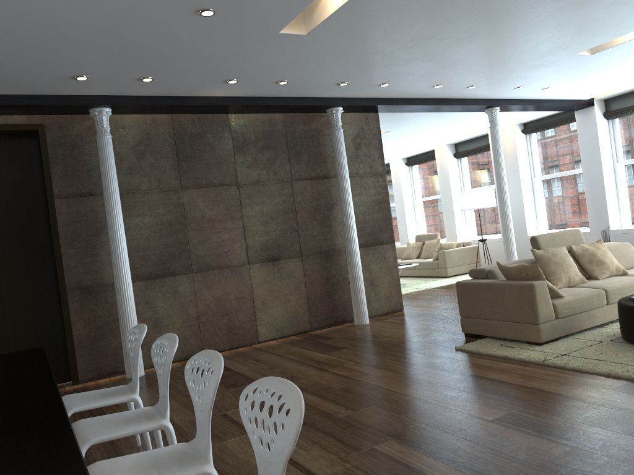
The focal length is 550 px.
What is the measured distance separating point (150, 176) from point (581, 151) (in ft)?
25.4

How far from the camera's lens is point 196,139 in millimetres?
6635

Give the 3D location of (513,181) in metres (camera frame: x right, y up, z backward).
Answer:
(4.09, 1.17, -11.44)

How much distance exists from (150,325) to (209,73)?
2.88m

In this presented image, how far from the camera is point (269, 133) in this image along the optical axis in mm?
7106

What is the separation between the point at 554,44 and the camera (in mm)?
6000

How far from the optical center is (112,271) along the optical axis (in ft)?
20.0

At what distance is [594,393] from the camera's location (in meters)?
3.60

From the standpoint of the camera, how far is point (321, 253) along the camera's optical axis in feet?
24.2

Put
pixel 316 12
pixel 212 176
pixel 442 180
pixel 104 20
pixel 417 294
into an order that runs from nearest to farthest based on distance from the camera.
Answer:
pixel 104 20 < pixel 316 12 < pixel 212 176 < pixel 417 294 < pixel 442 180

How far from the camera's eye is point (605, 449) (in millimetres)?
2771

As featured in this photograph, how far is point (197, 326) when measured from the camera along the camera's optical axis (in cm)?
651

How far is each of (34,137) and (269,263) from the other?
303cm

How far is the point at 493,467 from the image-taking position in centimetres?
273

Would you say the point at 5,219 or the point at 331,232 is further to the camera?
the point at 331,232

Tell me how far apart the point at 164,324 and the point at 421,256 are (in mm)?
7532

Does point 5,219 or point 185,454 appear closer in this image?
point 185,454

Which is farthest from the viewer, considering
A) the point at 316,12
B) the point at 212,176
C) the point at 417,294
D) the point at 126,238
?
the point at 417,294

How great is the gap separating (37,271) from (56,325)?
61 cm

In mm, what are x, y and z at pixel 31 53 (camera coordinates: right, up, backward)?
(-2285, 1473, -4391)

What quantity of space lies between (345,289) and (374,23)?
12.4 ft

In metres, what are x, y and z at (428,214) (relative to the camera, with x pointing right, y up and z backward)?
(2.91, 0.59, -14.39)

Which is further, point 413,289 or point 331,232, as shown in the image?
point 413,289
